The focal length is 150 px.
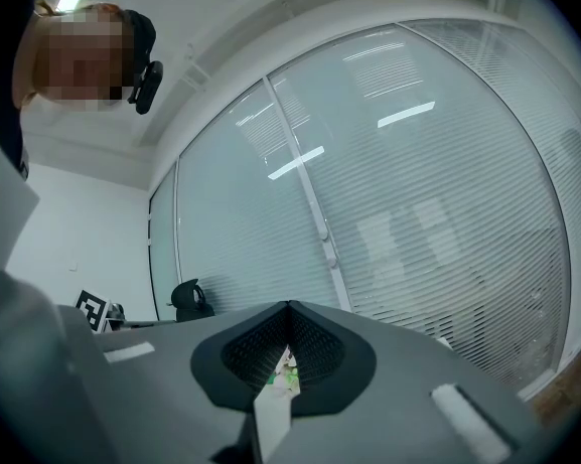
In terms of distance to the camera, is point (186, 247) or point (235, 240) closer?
point (235, 240)

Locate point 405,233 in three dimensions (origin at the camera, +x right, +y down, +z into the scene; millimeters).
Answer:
(359, 5, 410)

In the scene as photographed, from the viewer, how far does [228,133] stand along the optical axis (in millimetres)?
874

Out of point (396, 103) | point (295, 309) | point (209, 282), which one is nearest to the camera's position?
point (295, 309)

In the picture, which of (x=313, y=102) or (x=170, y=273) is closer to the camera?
(x=313, y=102)

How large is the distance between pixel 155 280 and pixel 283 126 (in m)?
1.904

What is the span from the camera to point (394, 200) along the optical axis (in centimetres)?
43.1

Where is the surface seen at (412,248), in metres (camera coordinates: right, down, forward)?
(0.378, 0.052, 0.397)

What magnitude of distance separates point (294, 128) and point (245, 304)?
0.877m

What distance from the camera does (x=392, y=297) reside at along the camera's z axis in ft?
1.350

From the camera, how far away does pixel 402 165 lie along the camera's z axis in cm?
42.0

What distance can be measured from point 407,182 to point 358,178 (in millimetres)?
165

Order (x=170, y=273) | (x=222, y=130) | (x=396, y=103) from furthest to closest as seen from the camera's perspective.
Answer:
(x=170, y=273)
(x=222, y=130)
(x=396, y=103)

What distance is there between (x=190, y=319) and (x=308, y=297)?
2.304 feet

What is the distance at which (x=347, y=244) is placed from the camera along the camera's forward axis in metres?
0.493

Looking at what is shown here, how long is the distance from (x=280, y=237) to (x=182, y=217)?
90.8cm

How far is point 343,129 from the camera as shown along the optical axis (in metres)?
0.522

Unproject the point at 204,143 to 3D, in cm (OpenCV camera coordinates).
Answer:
(-68.0, -69.8, 100.8)

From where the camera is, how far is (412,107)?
0.391 meters

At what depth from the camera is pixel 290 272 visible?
0.589 metres

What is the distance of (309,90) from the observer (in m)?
0.612

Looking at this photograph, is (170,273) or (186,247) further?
(170,273)

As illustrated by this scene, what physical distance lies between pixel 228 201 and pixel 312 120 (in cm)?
59.4
